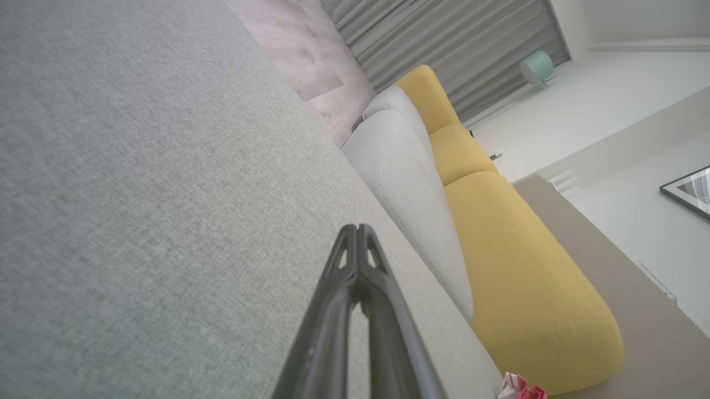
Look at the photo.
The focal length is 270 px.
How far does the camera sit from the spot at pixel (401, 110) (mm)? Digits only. 1679
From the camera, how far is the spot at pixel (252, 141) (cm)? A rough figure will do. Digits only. 22
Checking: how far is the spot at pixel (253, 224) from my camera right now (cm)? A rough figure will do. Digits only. 18
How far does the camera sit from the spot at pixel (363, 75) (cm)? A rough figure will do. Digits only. 316
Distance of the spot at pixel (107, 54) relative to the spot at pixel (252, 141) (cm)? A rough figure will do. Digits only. 10
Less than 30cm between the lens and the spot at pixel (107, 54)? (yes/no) Yes
